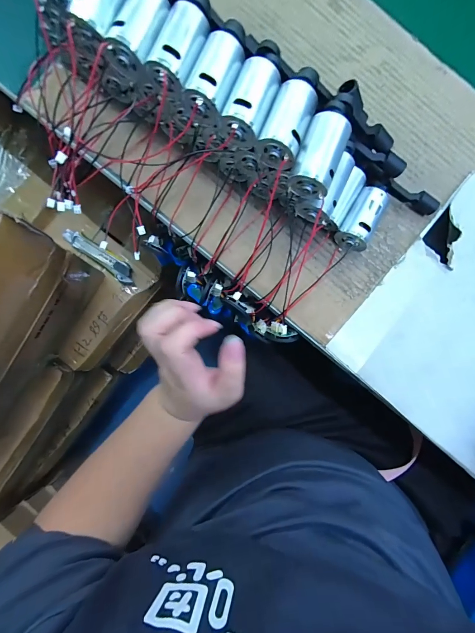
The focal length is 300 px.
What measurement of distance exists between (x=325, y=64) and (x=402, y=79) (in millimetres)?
95

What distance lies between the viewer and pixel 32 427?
1.822ft

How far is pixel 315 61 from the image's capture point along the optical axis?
345 millimetres

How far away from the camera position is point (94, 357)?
58.1 centimetres

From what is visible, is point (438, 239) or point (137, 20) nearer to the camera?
point (137, 20)

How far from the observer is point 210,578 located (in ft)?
0.68

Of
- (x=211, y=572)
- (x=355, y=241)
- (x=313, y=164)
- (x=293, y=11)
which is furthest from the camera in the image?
(x=293, y=11)

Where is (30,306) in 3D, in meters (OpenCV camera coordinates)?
(-0.266, -0.013, 0.386)

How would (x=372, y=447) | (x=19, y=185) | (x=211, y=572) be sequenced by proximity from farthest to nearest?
(x=19, y=185)
(x=372, y=447)
(x=211, y=572)

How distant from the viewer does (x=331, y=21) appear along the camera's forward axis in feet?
1.15

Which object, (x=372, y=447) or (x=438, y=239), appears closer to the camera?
(x=438, y=239)

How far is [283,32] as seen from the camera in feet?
1.13

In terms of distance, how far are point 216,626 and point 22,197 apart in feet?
2.26

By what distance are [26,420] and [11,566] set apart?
1.163 ft

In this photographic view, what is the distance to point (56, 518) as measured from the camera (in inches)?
11.12

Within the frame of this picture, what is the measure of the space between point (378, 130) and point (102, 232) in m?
0.49

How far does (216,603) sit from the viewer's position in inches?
7.52

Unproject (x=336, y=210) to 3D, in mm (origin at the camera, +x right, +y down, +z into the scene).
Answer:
(104, -111, 313)

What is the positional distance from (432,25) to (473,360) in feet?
2.28

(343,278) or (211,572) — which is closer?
(211,572)

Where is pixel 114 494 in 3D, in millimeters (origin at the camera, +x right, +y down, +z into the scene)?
(-121, 176, 296)

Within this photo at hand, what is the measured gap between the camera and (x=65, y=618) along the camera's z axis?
166mm

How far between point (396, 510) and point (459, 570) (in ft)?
1.64
